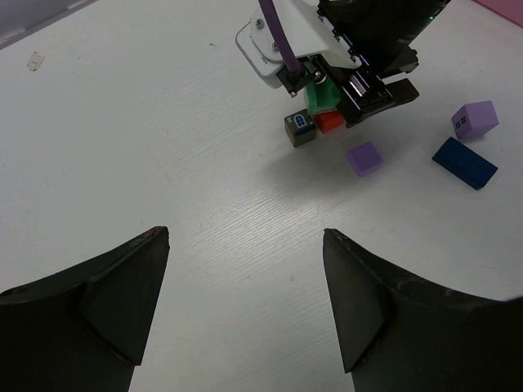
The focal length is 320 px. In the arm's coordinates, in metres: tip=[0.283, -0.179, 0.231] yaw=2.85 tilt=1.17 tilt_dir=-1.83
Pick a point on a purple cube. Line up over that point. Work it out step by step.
Purple cube: pixel (475, 118)
Spot straight below the gripper: (265, 268)
Gap right in the picture ≈ 0.231 m
Gap up in the picture ≈ 0.155 m
Picture right, in the arm's axes = (cos(yaw), sin(yaw)) = (cos(2.85), sin(2.85)) = (-0.958, 0.287)
Picture up, in the arm's axes = (-sin(yaw), cos(yaw)) = (-0.287, -0.958)
Move = gap right · picture right + gap up · picture up = 0.231 · (-0.958, 0.287) + 0.155 · (-0.287, -0.958) = (-0.266, -0.082) m
Goal = tip + move = (0.283, -0.179) + (-0.266, -0.082) = (0.017, -0.261) m
Length of the move = √((-0.266)² + (-0.082)²) = 0.278 m
Lined up before moving (within 0.02 m)? 0.278 ≥ 0.02, so no
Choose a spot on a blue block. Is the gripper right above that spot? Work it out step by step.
Blue block: pixel (472, 169)
Spot straight below the gripper: (265, 268)
Gap right in the picture ≈ 0.230 m
Gap up in the picture ≈ 0.103 m
Picture right, in the arm's axes = (cos(yaw), sin(yaw)) = (cos(2.85), sin(2.85)) = (-0.958, 0.287)
Picture up, in the arm's axes = (-sin(yaw), cos(yaw)) = (-0.287, -0.958)
Move = gap right · picture right + gap up · picture up = 0.230 · (-0.958, 0.287) + 0.103 · (-0.287, -0.958) = (-0.250, -0.033) m
Goal = tip + move = (0.283, -0.179) + (-0.250, -0.033) = (0.033, -0.212) m
Length of the move = √((-0.250)² + (-0.033)²) = 0.252 m
Lined up (within 0.02 m)? 0.252 ≥ 0.02, so no
